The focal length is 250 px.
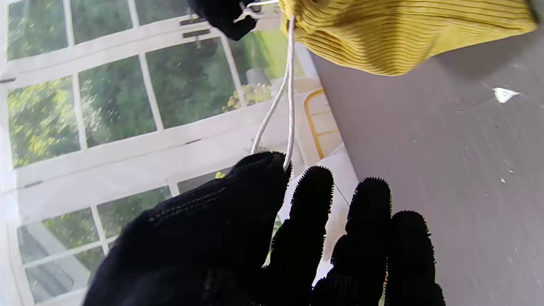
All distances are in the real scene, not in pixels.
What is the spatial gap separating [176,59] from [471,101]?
61.5 cm

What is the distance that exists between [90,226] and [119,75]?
370 mm

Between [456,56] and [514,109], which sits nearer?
[514,109]

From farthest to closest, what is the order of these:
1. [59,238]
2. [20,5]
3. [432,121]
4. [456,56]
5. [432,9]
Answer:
[20,5] > [59,238] > [432,121] > [456,56] > [432,9]

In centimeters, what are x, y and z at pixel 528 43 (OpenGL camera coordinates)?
(18.5, 7.9, -18.4)

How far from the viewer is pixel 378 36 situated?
0.23 m

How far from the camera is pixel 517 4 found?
171 mm

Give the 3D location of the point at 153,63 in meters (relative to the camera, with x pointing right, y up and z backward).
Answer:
(-0.300, 0.225, -0.631)

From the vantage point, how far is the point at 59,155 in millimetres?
565

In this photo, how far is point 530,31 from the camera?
0.572 ft

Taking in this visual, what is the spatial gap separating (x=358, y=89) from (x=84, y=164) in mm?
619

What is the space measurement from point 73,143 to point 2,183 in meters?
0.17

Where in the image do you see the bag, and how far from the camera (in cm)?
(391, 25), 22.5 cm

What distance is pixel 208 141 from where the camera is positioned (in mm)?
619

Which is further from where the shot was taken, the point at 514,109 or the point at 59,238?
the point at 59,238

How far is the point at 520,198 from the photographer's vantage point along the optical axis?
0.727 feet

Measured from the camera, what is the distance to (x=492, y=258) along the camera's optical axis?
0.27m

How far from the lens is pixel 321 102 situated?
654mm
